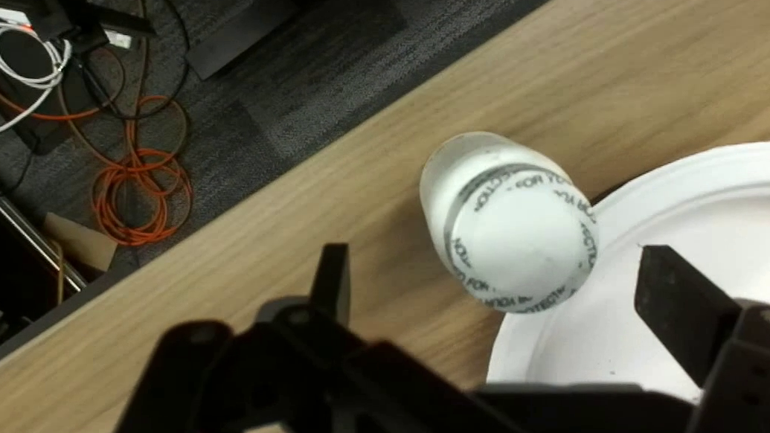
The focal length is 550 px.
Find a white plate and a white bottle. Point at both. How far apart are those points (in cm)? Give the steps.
White plate: pixel (756, 206), depth ≈ 22.0 cm
White bottle: pixel (507, 210), depth ≈ 14.1 cm
Difference across the image ≈ 11.6 cm
Depth difference = 22.0 − 14.1 = 7.9 cm
Distance = √(difference across the image² + depth difference²) = √(11.6² + 7.9²) = 14.0 cm
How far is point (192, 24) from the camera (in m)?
1.243
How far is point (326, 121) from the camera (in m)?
1.286
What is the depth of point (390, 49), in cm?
125.3
